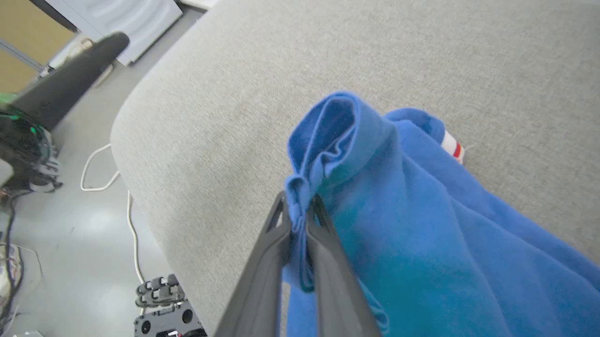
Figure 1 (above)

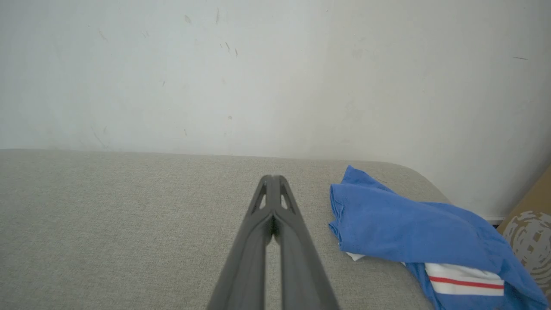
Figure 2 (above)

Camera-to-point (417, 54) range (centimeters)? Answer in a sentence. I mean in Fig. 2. Point (417, 54) lies at roughly 45.6 cm from the camera.
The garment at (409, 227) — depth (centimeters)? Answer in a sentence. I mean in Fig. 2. Measured from the camera, the garment at (409, 227) is 24.4 cm away.
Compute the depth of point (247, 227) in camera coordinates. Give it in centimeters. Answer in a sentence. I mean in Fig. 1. The estimated depth of point (247, 227) from the camera is 21.3 cm.
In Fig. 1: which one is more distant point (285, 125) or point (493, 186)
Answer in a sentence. For point (285, 125) versus point (493, 186), the deeper object is point (285, 125).
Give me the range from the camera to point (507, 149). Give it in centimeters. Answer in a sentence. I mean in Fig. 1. From the lens, point (507, 149) is about 15.8 cm away.
